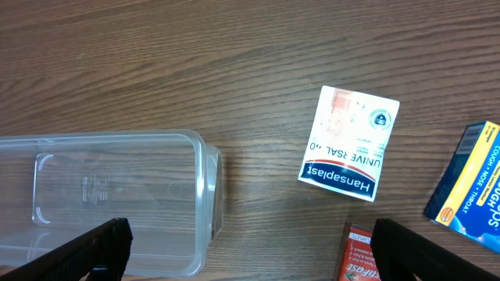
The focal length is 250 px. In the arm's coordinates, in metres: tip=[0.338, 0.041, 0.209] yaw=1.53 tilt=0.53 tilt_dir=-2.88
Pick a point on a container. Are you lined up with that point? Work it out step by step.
Container: at (83, 179)
Where the gripper would land: (280, 181)
Gap right in the image ≈ -0.284 m
Gap up in the image ≈ -0.004 m
Image right, in the arm's axes = (cos(yaw), sin(yaw)) = (cos(1.53), sin(1.53)) = (0.041, 0.999)
Image up, in the arm's axes = (-sin(yaw), cos(yaw)) = (-0.999, 0.041)
Move = gap right × image right + gap up × image up = -0.284 × (0.041, 0.999) + (-0.004) × (-0.999, 0.041) = (-0.008, -0.284) m
Target = tip + move = (0.338, 0.041) + (-0.008, -0.284) = (0.330, -0.243) m
Length of the move = √((-0.008)² + (-0.284)²) = 0.284 m
Lined up (within 0.02 m)? 0.284 ≥ 0.02, so no
